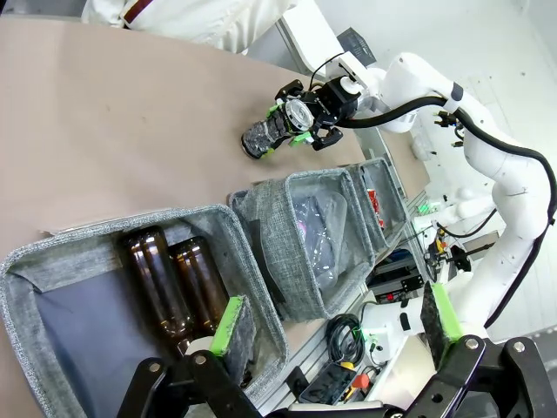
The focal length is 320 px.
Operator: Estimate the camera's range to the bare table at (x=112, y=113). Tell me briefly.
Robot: Its depth is about 0.368 m.
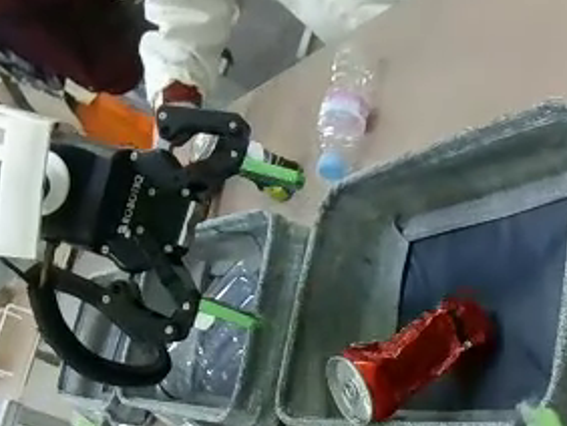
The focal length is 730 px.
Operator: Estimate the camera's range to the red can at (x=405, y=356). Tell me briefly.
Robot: Its depth is about 0.489 m.
